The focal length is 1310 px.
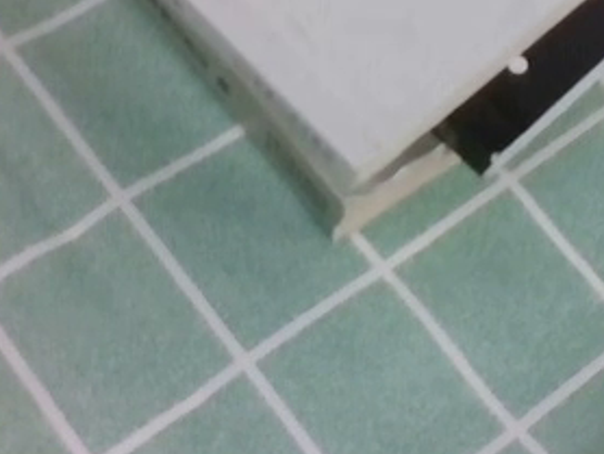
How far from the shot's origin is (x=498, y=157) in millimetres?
285

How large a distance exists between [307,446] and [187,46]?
4.00 inches

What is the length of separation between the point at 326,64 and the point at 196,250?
58 mm

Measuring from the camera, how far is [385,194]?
297mm

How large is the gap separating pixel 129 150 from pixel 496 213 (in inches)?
3.48

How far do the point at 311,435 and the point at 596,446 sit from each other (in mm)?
63

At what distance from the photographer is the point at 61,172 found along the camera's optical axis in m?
0.31

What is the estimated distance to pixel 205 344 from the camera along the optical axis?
0.963 ft

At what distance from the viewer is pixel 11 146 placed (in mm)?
308

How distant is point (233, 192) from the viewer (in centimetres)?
30.7

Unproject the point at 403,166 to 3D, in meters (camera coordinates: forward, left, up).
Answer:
(0.287, -0.022, 0.013)

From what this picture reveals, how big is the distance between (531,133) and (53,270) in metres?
0.11

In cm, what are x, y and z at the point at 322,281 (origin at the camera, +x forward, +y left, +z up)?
(30.1, -0.5, -1.3)

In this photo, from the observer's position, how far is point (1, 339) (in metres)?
0.29

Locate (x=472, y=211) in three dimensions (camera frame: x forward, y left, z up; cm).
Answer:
(31.2, -4.1, 0.4)

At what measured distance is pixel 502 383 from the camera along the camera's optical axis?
0.969 feet

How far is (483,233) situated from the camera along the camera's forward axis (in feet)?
1.02
